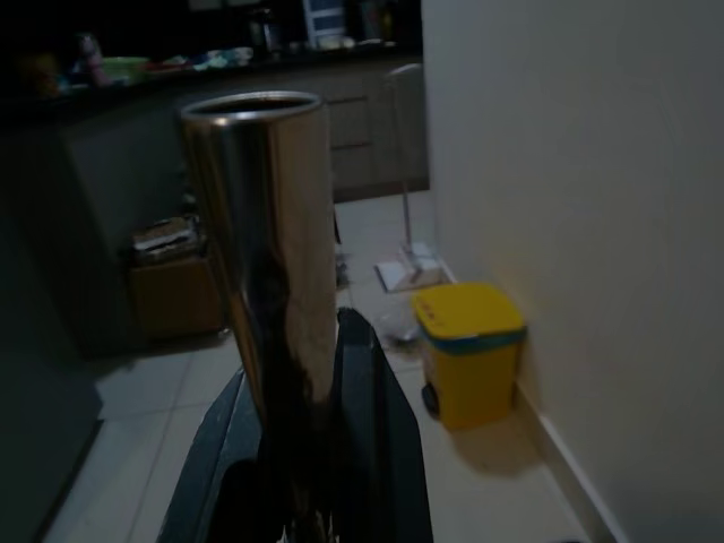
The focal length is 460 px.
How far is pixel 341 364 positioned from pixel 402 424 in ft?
0.046

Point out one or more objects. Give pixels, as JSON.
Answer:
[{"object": "shiny pole", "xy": [272, 283]}]

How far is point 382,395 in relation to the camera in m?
0.076

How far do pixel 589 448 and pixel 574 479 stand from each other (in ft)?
0.320

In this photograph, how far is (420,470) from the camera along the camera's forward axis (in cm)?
6.9

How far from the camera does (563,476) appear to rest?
0.944 meters

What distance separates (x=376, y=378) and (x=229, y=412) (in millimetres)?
25

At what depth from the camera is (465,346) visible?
1.004 m

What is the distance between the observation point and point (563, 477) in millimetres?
945

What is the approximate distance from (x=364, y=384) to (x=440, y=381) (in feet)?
3.471

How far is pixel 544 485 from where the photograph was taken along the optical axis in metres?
0.983

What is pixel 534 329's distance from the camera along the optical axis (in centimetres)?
99.9

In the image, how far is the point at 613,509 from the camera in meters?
0.804

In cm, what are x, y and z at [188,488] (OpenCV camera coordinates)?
(-2.5, 3.3, 6.7)

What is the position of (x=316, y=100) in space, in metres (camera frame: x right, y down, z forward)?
(-0.006, -0.022, 0.060)
